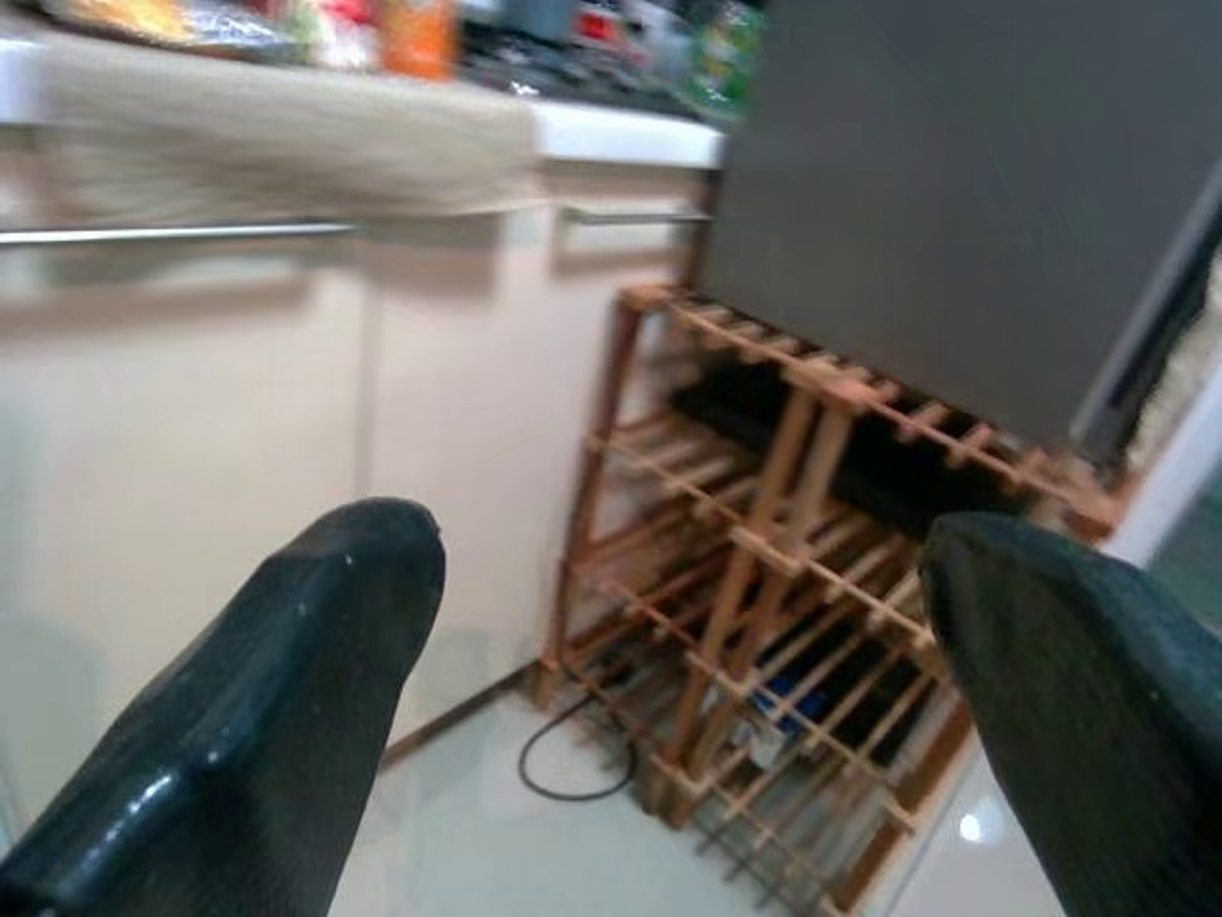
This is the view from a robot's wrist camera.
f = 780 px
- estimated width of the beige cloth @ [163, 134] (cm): 9.0
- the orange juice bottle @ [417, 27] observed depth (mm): 526
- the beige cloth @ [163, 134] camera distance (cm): 39.5
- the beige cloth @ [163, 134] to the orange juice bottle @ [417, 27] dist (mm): 207
